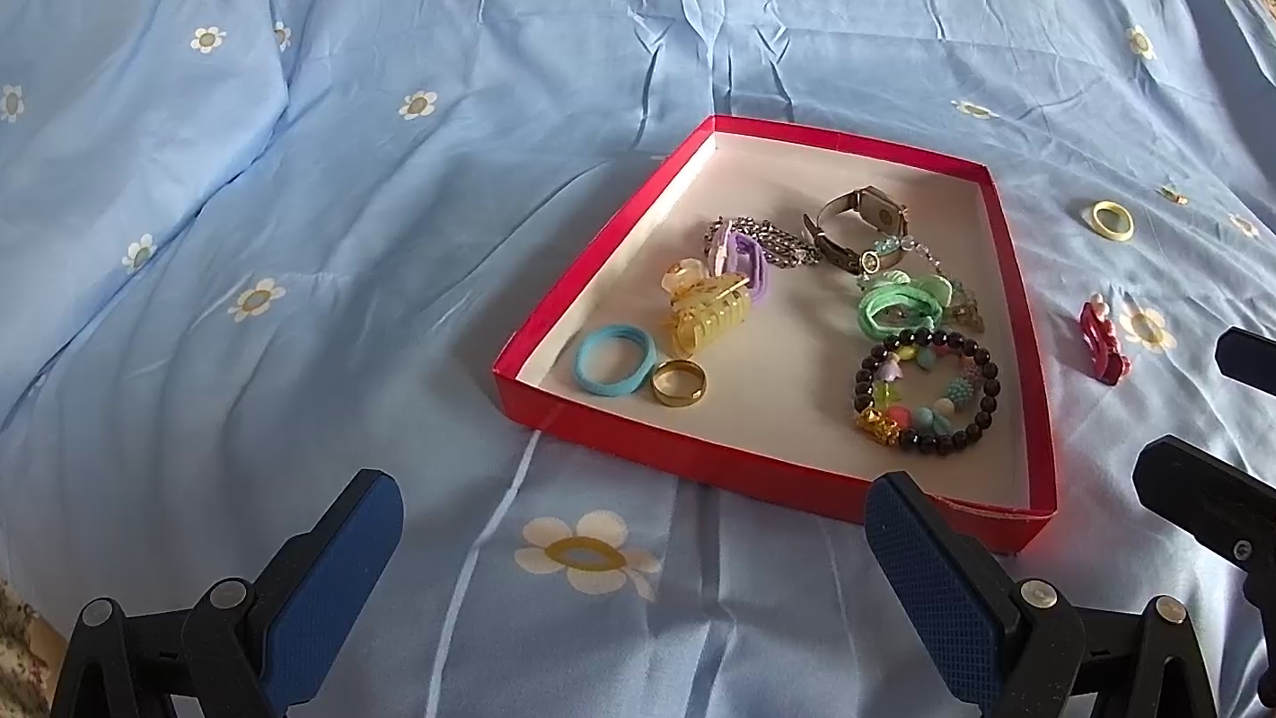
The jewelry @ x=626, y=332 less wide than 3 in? yes
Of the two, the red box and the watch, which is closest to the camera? watch
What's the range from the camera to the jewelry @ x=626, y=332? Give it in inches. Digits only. 9.9
